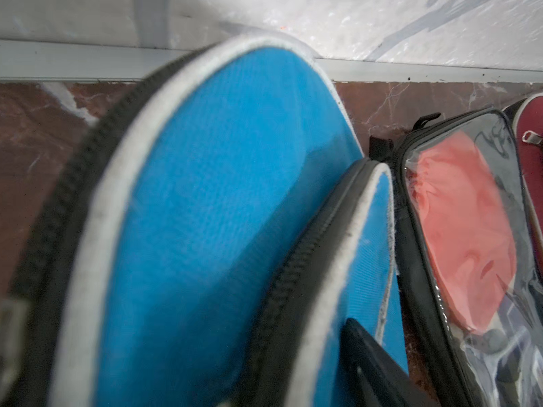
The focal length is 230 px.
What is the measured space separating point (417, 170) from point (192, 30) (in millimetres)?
186

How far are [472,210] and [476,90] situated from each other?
16.7cm

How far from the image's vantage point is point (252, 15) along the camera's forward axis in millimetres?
150

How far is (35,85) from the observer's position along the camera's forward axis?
109 mm

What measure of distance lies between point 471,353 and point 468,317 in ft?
0.090

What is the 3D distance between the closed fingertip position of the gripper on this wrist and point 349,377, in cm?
3.5

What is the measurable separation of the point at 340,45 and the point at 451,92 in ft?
0.492

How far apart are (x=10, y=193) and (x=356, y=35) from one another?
25.4cm

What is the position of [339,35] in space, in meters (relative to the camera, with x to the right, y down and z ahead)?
(0.056, -0.131, 0.191)

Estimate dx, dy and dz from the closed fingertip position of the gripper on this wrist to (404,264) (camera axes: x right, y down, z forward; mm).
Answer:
(104, -7, 82)

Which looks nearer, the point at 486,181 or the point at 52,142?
the point at 52,142

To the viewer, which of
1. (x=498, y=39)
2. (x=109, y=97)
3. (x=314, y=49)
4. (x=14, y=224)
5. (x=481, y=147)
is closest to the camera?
(x=14, y=224)

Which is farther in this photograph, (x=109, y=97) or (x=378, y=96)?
(x=378, y=96)

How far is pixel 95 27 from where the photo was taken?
0.419 feet

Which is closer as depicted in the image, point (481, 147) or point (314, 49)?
point (314, 49)

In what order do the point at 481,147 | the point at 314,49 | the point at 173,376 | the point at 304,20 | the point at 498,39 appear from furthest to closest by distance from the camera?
the point at 498,39 > the point at 481,147 > the point at 314,49 > the point at 304,20 > the point at 173,376

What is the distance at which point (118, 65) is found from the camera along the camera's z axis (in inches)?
5.06

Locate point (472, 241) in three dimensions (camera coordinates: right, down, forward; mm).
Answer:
(171, 30, 202)

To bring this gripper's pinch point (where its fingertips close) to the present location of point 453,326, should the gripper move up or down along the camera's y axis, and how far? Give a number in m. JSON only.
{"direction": "down", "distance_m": 0.038}

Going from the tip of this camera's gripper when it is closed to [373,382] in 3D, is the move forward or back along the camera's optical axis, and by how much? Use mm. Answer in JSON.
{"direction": "back", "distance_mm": 26}

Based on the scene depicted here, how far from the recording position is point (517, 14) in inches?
9.14

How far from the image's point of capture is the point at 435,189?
18.6 cm

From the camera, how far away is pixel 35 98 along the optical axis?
0.109 m

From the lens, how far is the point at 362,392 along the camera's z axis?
0.262 ft

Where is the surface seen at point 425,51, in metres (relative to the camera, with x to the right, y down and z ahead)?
(0.164, -0.152, 0.250)

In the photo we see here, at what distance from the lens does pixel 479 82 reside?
0.301 m
